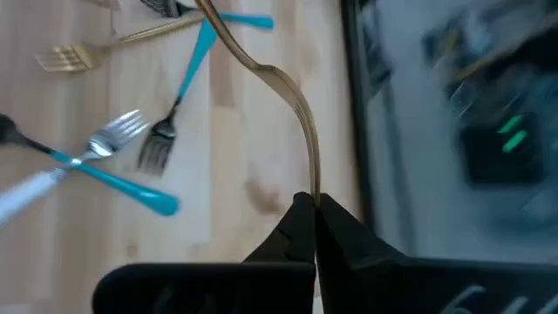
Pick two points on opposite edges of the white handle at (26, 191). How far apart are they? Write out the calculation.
Actual size ≈ 1.6 cm
Endpoints: (20, 183), (33, 200)
Apparent size = √((33 - 20)² + (200 - 183)²) = 21 px
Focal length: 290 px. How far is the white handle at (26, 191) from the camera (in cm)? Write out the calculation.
Distance = focal length · actual size / apparent size = 290 · 1.6 / 21 = 22.1 cm
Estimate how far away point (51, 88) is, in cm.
24.1
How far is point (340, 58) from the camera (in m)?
0.455
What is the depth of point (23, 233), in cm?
21.6
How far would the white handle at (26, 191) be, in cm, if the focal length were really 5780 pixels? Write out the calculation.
Distance = focal length · actual size / apparent size = 5780 · 1.6 / 21 = 440.4 cm
